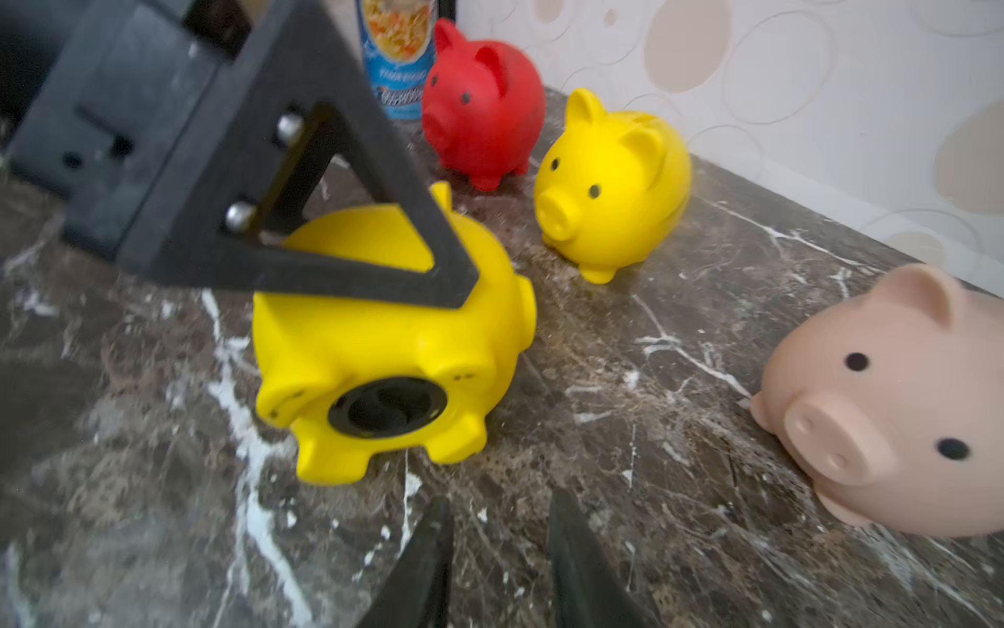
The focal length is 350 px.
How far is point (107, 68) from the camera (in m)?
0.071
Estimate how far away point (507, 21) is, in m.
0.610
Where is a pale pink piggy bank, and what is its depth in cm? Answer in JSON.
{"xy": [880, 400], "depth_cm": 14.2}
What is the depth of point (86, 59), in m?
0.071
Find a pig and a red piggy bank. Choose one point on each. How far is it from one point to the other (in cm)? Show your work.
Pig: pixel (612, 188), depth ≈ 21.6 cm
Red piggy bank: pixel (482, 97), depth ≈ 27.7 cm
Offset in the image plane ≈ 12.0 cm
Depth offset = 27.7 - 21.6 = 6.1 cm
Straight-line distance = sqrt(offset in the image plane^2 + depth offset^2) = sqrt(12.0^2 + 6.1^2) = 13.5 cm
